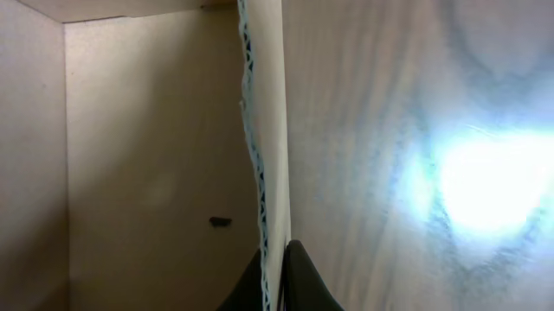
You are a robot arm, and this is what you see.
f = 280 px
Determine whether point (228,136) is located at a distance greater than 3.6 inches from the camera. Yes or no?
yes
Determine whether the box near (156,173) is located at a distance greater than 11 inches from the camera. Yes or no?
no
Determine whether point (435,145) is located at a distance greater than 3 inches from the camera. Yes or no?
yes
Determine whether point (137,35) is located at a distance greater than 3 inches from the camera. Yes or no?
yes
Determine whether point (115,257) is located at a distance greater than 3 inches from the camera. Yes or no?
yes
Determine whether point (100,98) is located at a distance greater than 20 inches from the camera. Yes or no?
no
